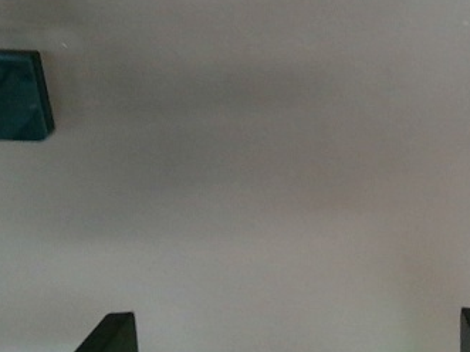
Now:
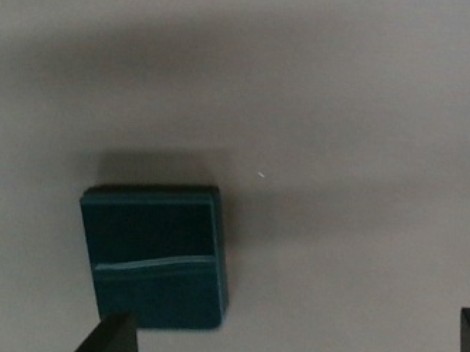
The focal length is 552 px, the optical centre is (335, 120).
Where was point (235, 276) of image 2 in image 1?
[56, 110]
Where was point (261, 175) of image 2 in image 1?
[64, 46]
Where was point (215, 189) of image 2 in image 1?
[36, 53]
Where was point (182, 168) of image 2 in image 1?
[15, 39]
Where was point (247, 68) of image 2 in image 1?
out of view
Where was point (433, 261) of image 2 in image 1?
[176, 105]
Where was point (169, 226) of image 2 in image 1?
[6, 74]
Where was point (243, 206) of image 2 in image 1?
[56, 65]
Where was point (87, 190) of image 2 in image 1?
out of view
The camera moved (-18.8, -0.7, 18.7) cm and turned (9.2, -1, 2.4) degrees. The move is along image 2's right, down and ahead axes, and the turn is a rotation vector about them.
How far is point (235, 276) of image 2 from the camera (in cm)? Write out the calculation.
Same point in image 1: (56, 110)
Lens distortion: small
Without the rotation = (56, 110) rotated by (-9.2, 1, -2.4) degrees = (67, 210)
Parallax in x = 67 − 235 = -168 px
Pixels from centre = 67 − 335 = -268 px
Depth = (focal length × move right − pixels from centre × move ahead) / parallax = (552 × (-18.8) − (-268) × 18.7) / (-168) = (-10377.6 − (-5011.6)) / (-168) = -5366 / (-168) = 31.9 cm
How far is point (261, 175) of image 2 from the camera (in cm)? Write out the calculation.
Same point in image 1: (64, 46)
Lens distortion: small
Without the rotation = (64, 46) rotated by (-9.2, 1, -2.4) degrees = (77, 146)
Parallax in x = 77 − 261 = -184 px
Pixels from centre = 77 − 335 = -258 px
Depth = (focal length × move right − pixels from centre × move ahead) / parallax = (552 × (-18.8) − (-258) × 18.7) / (-184) = (-10377.6 − (-4824.6)) / (-184) = -5553 / (-184) = 30.2 cm
